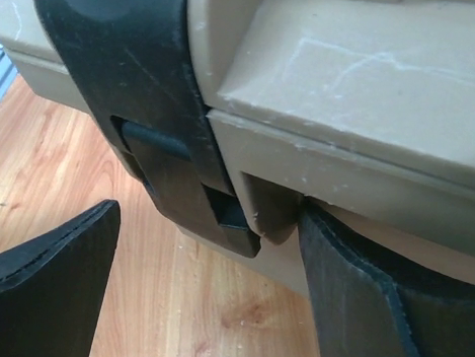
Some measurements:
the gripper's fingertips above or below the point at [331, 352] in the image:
above
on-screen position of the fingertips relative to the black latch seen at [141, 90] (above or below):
below
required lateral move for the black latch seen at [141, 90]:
left
